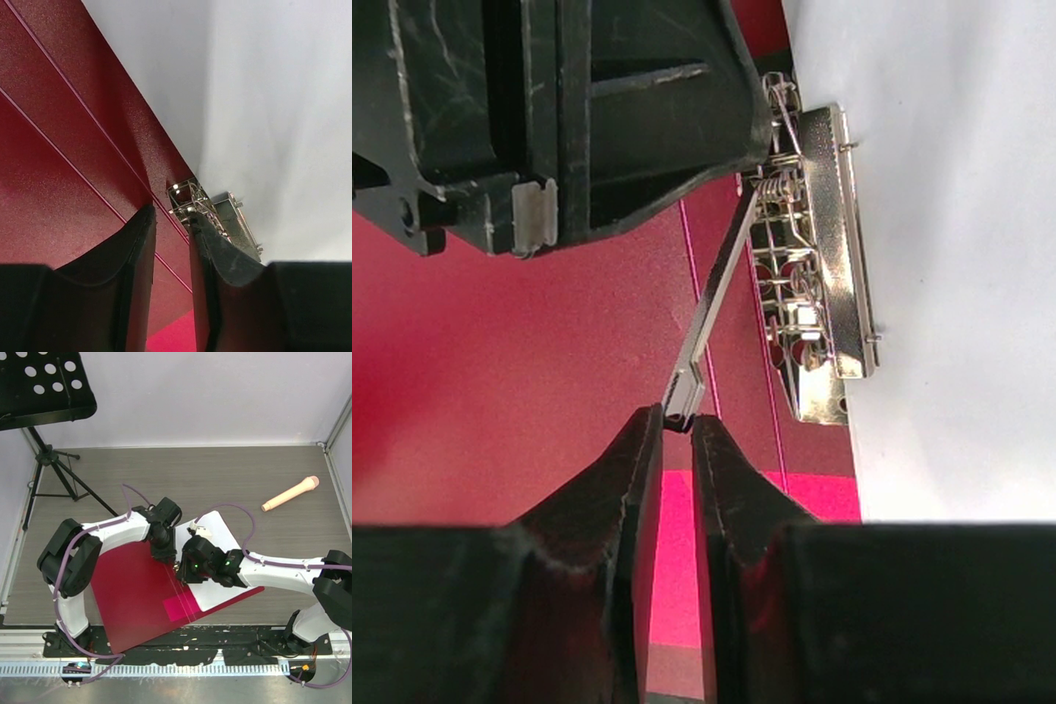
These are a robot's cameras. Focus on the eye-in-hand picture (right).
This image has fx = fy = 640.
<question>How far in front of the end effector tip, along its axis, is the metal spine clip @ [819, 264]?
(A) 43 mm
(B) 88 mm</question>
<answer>A</answer>
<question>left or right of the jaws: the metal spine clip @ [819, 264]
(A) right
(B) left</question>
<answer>A</answer>
